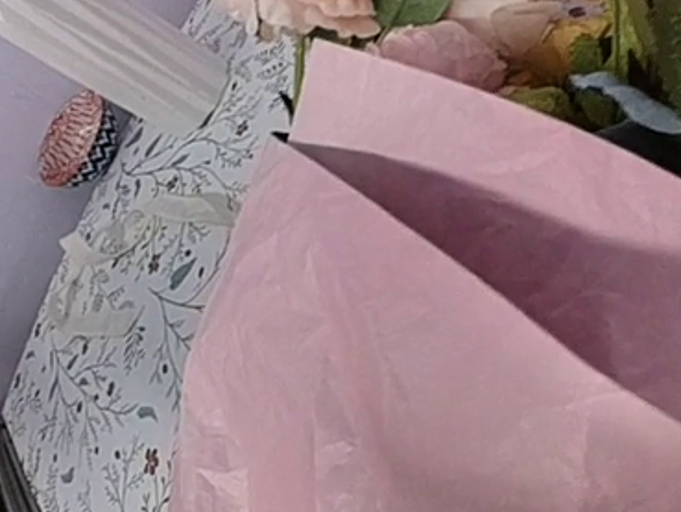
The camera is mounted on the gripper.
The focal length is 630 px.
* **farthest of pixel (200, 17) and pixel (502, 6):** pixel (200, 17)
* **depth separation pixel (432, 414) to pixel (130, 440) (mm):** 296
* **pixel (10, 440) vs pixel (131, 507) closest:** pixel (131, 507)
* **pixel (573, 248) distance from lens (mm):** 124
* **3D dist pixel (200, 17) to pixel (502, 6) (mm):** 514
